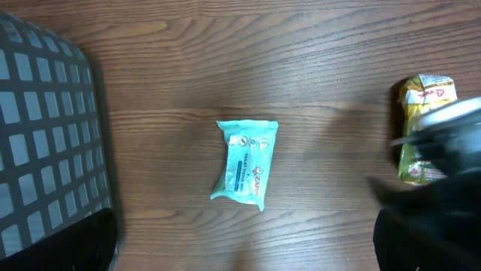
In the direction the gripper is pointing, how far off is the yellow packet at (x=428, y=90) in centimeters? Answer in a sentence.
The yellow packet at (x=428, y=90) lies ahead of the gripper tips, along the gripper axis, by 22.4 cm.
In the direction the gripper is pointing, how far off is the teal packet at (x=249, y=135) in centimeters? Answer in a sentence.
The teal packet at (x=249, y=135) lies ahead of the gripper tips, along the gripper axis, by 23.8 cm.
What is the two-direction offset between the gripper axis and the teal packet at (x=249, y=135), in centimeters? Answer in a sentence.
The sideways and vertical offset from the gripper's axis to the teal packet at (x=249, y=135) is 1.1 cm to the right and 7.8 cm down.
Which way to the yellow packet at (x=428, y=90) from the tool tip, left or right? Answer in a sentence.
To bring the tool in line with the yellow packet at (x=428, y=90), nudge it right.
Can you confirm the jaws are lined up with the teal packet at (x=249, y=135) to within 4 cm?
no
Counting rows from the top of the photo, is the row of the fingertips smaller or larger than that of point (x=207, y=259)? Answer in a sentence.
The row number is smaller for the fingertips.
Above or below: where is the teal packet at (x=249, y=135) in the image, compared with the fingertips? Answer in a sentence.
The teal packet at (x=249, y=135) appears above the fingertips in the image.
